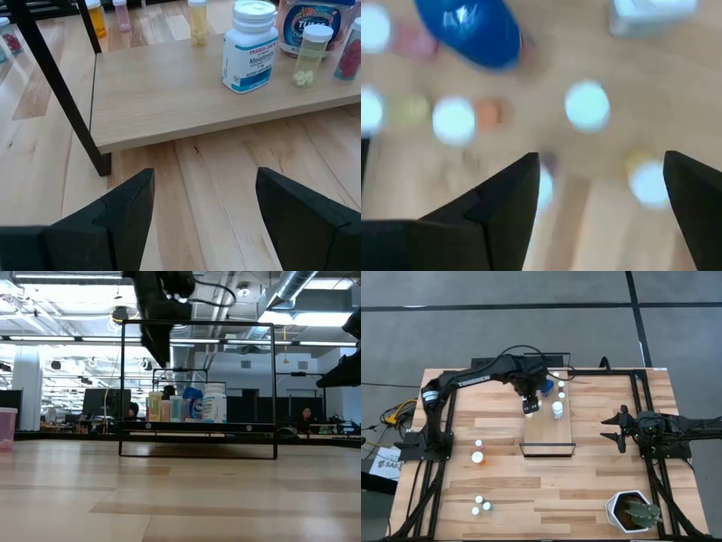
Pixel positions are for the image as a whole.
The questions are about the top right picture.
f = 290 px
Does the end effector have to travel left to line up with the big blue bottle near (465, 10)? yes
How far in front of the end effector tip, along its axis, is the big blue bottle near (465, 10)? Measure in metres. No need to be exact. 0.05 metres
